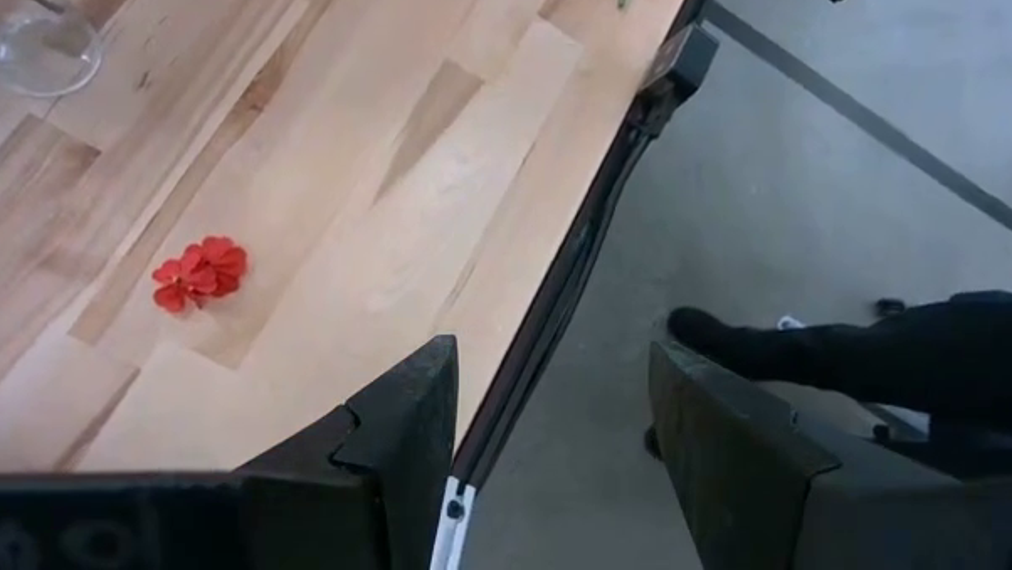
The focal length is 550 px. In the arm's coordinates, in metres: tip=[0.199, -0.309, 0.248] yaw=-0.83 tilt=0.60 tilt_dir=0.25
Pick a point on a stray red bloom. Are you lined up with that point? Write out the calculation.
Stray red bloom: at (199, 276)
Going straight down, the gripper lands at: (407, 366)
Gap right in the image ~ -0.122 m
Gap up in the image ~ 0.050 m
Image right, in the arm's axes = (cos(yaw), sin(yaw)) = (cos(-0.83), sin(-0.83)) = (0.675, -0.738)
Image up, in the arm's axes = (-sin(yaw), cos(yaw)) = (0.738, 0.675)
Move = gap right * image right + gap up * image up = -0.122 * (0.675, -0.738) + 0.050 * (0.738, 0.675) = (-0.045, 0.124) m
Goal = tip + move = (0.199, -0.309) + (-0.045, 0.124) = (0.154, -0.185) m
Distance to move = sqrt((-0.045)**2 + 0.124**2) = 0.132 m
Lined up (within 0.02 m)? 0.132 >= 0.02, so no
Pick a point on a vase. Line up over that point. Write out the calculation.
Vase: at (39, 39)
Going straight down, the gripper lands at: (407, 366)
Gap right in the image ~ -0.220 m
Gap up in the image ~ 0.189 m
Image right, in the arm's axes = (cos(yaw), sin(yaw)) = (cos(-0.83), sin(-0.83)) = (0.675, -0.738)
Image up, in the arm's axes = (-sin(yaw), cos(yaw)) = (0.738, 0.675)
Move = gap right * image right + gap up * image up = -0.220 * (0.675, -0.738) + 0.189 * (0.738, 0.675) = (-0.009, 0.290) m
Goal = tip + move = (0.199, -0.309) + (-0.009, 0.290) = (0.190, -0.019) m
Distance to move = sqrt((-0.009)**2 + 0.290**2) = 0.290 m
Lined up already (within 0.02 m)? 0.290 >= 0.02, so no
